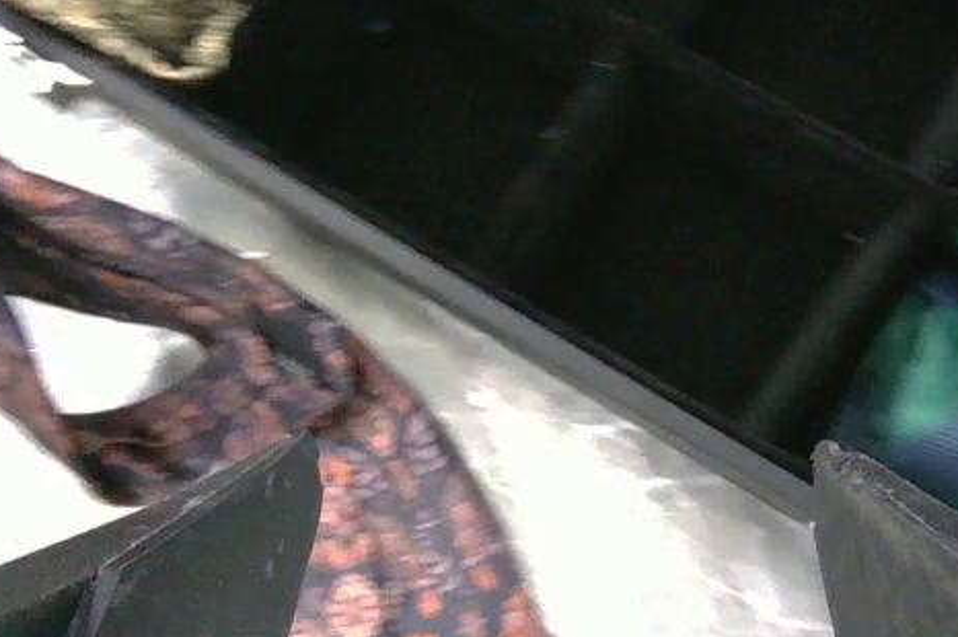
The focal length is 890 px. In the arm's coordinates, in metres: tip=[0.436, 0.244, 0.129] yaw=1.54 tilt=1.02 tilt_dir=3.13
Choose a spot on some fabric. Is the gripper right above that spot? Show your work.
Fabric: pixel (453, 598)
Going straight down, the gripper lands at: (588, 475)
Error right in the picture ≈ -0.039 m
Error up in the picture ≈ -0.036 m
Picture right, in the arm's axes = (cos(yaw), sin(yaw)) = (cos(1.54), sin(1.54)) = (0.031, 1.000)
Picture up, in the arm's axes = (-sin(yaw), cos(yaw)) = (-1.000, 0.031)
Move = error right · picture right + error up · picture up = -0.039 · (0.031, 1.000) + (-0.036) · (-1.000, 0.031) = (0.035, -0.040) m
Target = tip + move = (0.436, 0.244) + (0.035, -0.040) = (0.471, 0.204) m
Length of the move = √(0.035² + (-0.040)²) = 0.053 m
Lined up (within 0.02 m)? 0.053 ≥ 0.02, so no
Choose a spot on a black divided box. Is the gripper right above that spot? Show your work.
Black divided box: pixel (640, 95)
Going straight down, the gripper lands at: (588, 475)
Error right in the picture ≈ 0.015 m
Error up in the picture ≈ 0.102 m
Picture right, in the arm's axes = (cos(yaw), sin(yaw)) = (cos(1.54), sin(1.54)) = (0.031, 1.000)
Picture up, in the arm's axes = (-sin(yaw), cos(yaw)) = (-1.000, 0.031)
Move = error right · picture right + error up · picture up = 0.015 · (0.031, 1.000) + 0.102 · (-1.000, 0.031) = (-0.102, 0.018) m
Target = tip + move = (0.436, 0.244) + (-0.102, 0.018) = (0.334, 0.262) m
Length of the move = √((-0.102)² + 0.018²) = 0.104 m
Lined up (within 0.02 m)? 0.104 ≥ 0.02, so no
